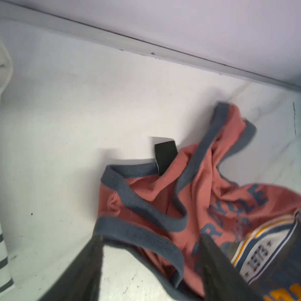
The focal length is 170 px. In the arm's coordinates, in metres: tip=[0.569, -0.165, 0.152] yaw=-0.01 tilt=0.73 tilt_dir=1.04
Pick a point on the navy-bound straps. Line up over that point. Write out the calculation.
Navy-bound straps: at (145, 205)
Going straight down, the gripper lands at: (119, 211)
Error right in the picture ≈ 0.030 m
Error up in the picture ≈ 0.004 m
Picture right, in the arm's axes = (cos(yaw), sin(yaw)) = (cos(-0.01), sin(-0.01)) = (1.000, -0.010)
Picture up, in the arm's axes = (-sin(yaw), cos(yaw)) = (0.010, 1.000)
Move = error right × picture right + error up × picture up = 0.030 × (1.000, -0.010) + 0.004 × (0.010, 1.000) = (0.030, 0.004) m
Goal = tip + move = (0.569, -0.165) + (0.030, 0.004) = (0.599, -0.161) m
Length of the move = √(0.030² + 0.004²) = 0.030 m
Lined up to begin with (within 0.02 m)? 0.030 ≥ 0.02, so no
